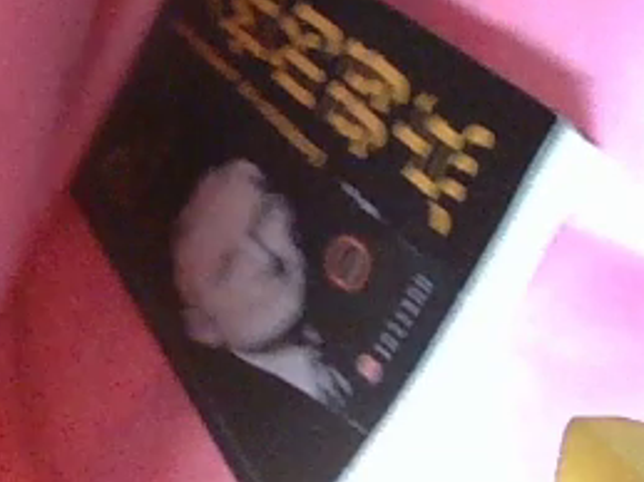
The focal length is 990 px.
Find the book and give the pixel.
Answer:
[322,229]

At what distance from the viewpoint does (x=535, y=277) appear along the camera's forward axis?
0.25 metres

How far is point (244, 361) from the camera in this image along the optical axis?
29.5 cm

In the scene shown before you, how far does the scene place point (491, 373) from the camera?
0.839 ft

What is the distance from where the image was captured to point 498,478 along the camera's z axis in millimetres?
251

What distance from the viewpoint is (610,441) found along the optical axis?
0.288 feet

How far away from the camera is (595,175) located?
24.1cm
